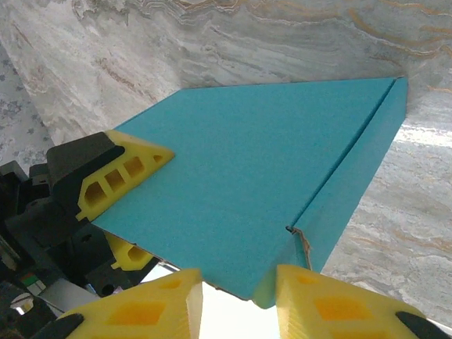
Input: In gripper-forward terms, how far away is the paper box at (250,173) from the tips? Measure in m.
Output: 0.054 metres.
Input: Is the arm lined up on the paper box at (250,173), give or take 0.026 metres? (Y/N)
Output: Y.
